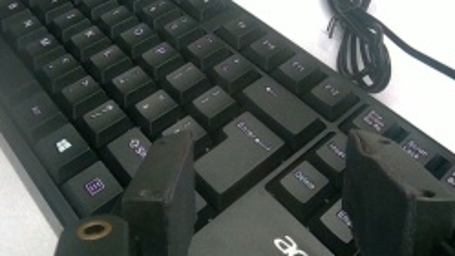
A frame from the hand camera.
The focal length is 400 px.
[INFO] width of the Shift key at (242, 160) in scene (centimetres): 1.9
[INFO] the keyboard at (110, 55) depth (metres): 0.181
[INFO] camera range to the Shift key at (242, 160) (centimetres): 14.7
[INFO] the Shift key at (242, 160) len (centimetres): 3.6
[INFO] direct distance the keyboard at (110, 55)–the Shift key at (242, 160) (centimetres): 8.2
